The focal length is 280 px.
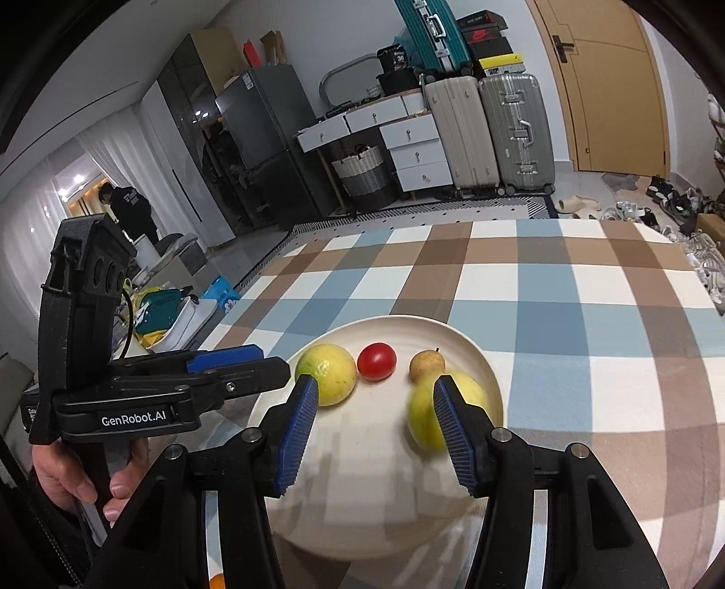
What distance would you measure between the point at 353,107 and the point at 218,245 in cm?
268.1

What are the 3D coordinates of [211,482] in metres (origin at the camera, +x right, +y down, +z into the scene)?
(-0.049, 0.050, 0.061)

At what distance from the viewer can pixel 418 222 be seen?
1.585 m

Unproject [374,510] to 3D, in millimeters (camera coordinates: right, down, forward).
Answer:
(-1, 127, 148)

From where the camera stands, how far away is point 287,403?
9.7cm

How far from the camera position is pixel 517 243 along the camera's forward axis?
1.031ft

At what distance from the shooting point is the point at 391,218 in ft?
5.775

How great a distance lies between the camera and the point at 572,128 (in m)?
1.340

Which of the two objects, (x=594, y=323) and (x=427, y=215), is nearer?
(x=594, y=323)

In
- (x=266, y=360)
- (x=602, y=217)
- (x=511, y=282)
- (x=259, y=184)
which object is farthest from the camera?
(x=259, y=184)

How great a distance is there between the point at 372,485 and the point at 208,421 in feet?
0.700

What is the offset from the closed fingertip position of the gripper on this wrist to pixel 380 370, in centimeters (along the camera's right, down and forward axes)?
(0.3, 0.8, 8.9)

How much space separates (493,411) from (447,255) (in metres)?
0.233

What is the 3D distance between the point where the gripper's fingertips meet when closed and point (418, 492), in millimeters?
83

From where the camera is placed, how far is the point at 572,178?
1464mm

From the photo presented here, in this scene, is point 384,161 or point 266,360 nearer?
point 266,360

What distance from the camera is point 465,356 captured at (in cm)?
20.0

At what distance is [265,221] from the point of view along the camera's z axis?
2746 mm

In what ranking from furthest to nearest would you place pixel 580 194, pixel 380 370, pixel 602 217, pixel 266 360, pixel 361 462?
pixel 580 194, pixel 602 217, pixel 380 370, pixel 361 462, pixel 266 360

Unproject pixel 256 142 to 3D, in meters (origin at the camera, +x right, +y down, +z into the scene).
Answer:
(-1.010, -1.457, 1.872)

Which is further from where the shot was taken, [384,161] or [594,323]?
[384,161]

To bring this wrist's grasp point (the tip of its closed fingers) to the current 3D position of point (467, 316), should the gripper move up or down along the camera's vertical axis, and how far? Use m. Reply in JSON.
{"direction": "up", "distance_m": 0.035}

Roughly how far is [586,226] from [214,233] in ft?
12.698

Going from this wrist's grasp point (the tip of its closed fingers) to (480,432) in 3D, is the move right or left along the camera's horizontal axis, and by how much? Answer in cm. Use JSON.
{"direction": "right", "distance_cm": 3.1}

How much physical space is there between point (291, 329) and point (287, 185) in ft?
7.204

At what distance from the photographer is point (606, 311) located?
0.192 m

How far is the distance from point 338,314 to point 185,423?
0.241m
